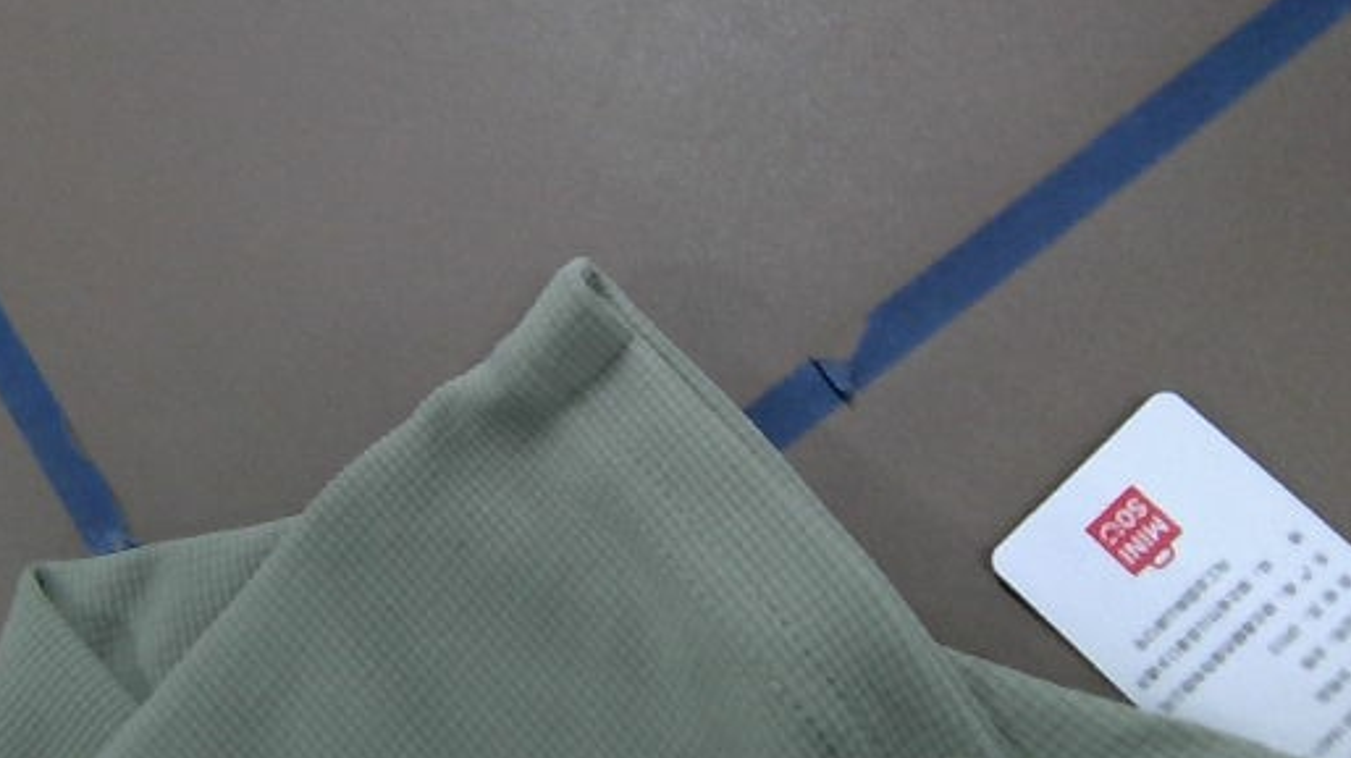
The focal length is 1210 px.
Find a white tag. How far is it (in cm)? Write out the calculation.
Pixel: (1208, 591)
Edge pixels: (1169, 711), (1327, 529)
Apparent size = sqrt((1327 - 1169)^2 + (711 - 529)^2) = 241 px
Actual size ≈ 3.8 cm
Depth = focal length * actual size / apparent size = 1210 * 3.8 / 241 = 19.1 cm
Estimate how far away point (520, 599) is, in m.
0.211
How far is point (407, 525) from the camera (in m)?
0.217
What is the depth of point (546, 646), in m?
0.209
